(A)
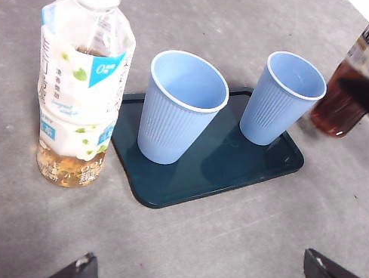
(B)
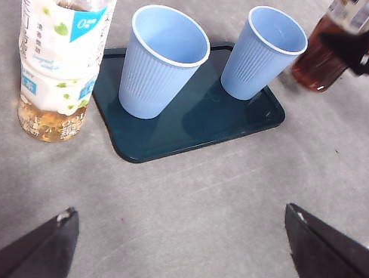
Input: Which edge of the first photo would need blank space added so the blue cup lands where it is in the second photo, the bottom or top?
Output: bottom
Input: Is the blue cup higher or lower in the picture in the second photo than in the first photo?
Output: higher
